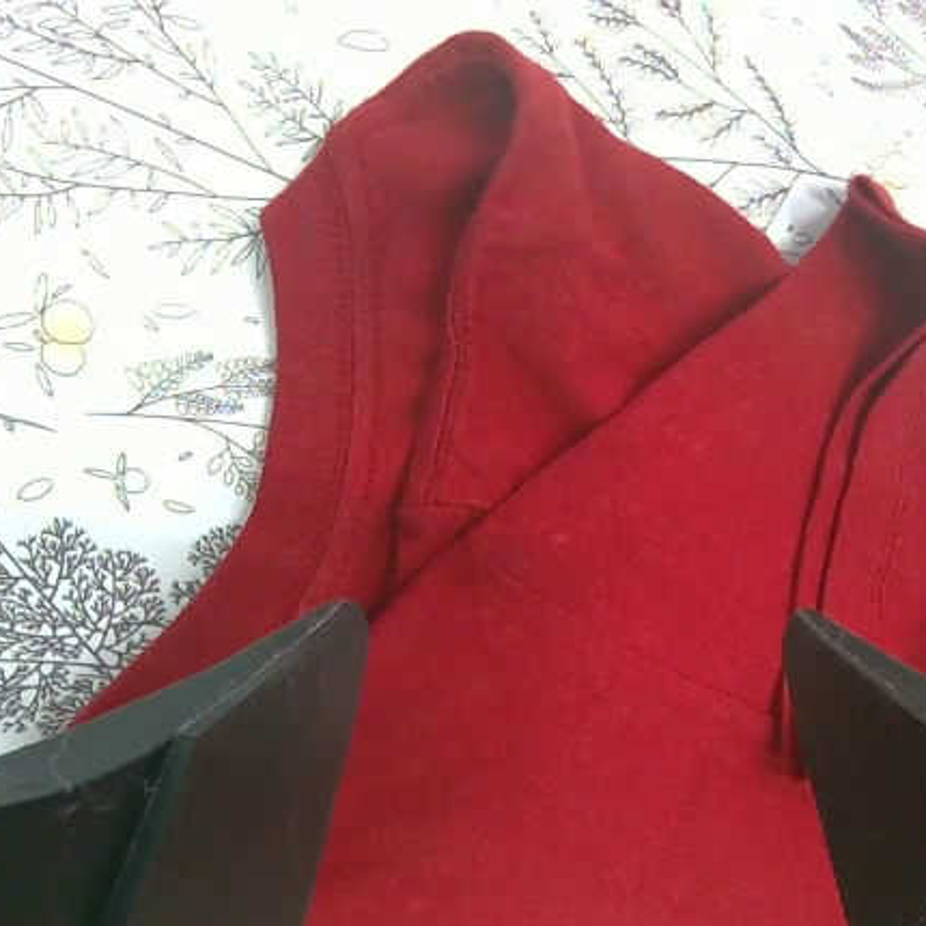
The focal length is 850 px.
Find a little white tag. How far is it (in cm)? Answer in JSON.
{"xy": [808, 216], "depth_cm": 23.5}
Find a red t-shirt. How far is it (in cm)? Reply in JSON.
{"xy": [614, 649], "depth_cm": 22.0}
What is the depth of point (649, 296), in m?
0.210
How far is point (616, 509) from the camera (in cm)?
21.4
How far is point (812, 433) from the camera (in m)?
0.231
